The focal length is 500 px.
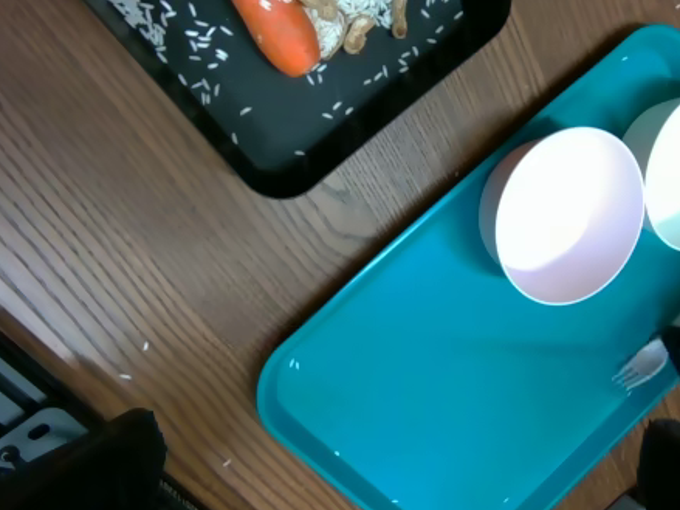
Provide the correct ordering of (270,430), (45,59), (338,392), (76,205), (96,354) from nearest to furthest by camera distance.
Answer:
(45,59)
(76,205)
(96,354)
(270,430)
(338,392)

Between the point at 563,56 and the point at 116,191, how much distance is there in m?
0.301

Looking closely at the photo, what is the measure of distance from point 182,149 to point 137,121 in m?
0.026

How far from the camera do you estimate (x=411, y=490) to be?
1.326 feet

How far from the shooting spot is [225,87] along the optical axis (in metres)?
0.290

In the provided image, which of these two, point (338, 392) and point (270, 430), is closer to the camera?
point (270, 430)

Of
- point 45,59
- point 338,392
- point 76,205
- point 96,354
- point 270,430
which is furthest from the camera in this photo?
point 338,392

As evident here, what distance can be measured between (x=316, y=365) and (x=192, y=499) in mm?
126

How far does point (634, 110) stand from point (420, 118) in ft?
0.574

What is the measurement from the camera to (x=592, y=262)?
0.345 metres

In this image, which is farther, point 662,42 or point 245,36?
point 662,42

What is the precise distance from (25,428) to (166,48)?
0.711ft

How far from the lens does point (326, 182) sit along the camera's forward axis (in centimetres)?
32.2

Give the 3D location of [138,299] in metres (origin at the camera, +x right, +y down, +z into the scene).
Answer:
(-0.118, 0.027, 0.313)

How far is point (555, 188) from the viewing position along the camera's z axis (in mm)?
347

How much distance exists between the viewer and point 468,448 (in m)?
0.408

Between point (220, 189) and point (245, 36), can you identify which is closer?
point (245, 36)

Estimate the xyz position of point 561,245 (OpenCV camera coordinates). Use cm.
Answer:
(16.5, -0.7, 35.8)

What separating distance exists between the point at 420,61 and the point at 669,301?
319 mm

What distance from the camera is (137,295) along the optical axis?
0.312 meters

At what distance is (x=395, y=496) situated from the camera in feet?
1.317

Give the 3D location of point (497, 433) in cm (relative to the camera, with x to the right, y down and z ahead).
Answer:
(13.4, 15.1, 41.2)

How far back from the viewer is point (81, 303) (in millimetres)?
306
